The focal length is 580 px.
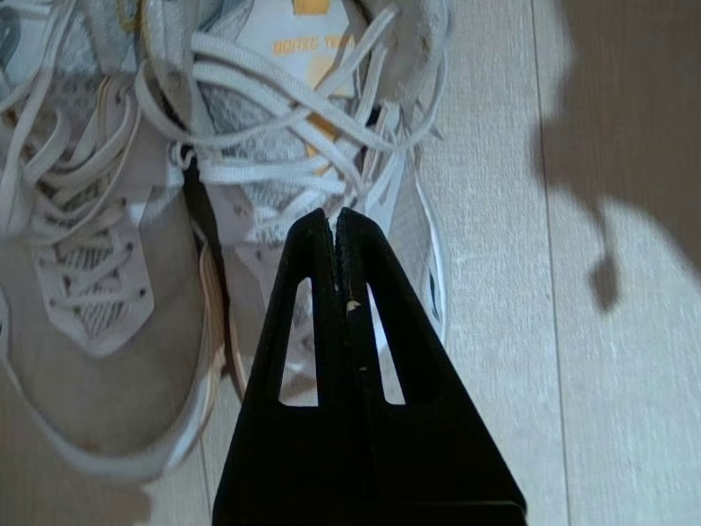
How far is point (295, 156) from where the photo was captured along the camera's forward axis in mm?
230

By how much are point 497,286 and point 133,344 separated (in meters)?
0.20

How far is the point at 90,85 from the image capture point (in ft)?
0.70

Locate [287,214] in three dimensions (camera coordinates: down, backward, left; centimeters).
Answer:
(-2.0, -23.5, 2.6)

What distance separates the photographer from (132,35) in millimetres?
206

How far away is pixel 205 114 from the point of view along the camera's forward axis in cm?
21.7

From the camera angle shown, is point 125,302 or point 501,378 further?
point 501,378

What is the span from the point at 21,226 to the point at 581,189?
29.5 centimetres

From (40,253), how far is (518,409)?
0.28 metres

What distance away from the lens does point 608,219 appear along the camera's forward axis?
351mm

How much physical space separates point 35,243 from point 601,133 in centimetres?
30.6

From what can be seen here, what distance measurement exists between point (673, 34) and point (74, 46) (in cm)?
32.4

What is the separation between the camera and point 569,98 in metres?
0.34

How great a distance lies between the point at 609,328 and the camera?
35.9 cm

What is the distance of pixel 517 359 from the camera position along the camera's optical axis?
35.0 cm

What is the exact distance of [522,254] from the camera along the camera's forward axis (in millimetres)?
343

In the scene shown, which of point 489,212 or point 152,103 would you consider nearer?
point 152,103

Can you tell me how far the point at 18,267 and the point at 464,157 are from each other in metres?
0.23

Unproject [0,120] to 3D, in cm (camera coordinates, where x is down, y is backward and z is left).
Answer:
(-5.7, -21.4, 14.0)

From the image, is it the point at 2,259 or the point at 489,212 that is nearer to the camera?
the point at 2,259

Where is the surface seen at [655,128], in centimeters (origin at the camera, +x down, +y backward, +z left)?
(-7.8, -35.1, -17.5)
